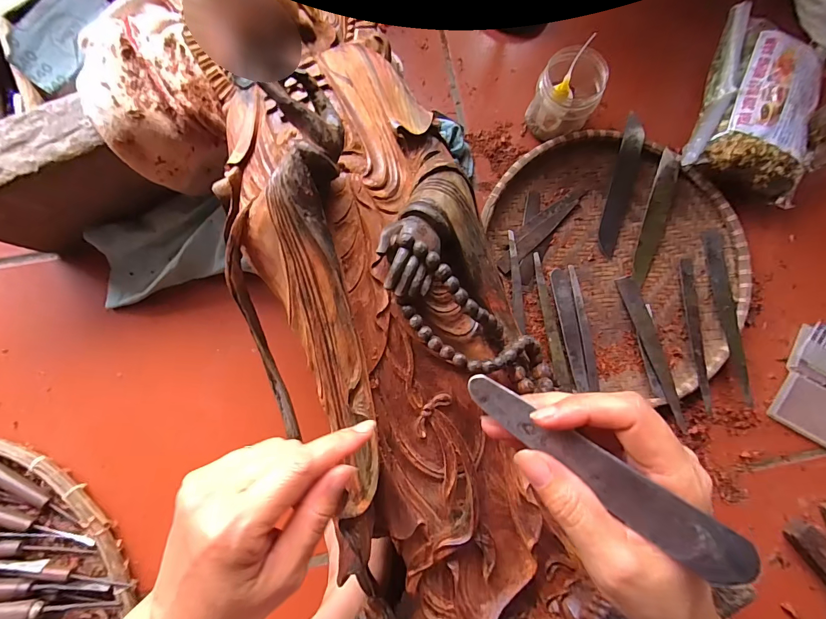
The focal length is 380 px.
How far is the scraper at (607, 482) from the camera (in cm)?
17.7
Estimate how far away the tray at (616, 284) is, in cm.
47.9
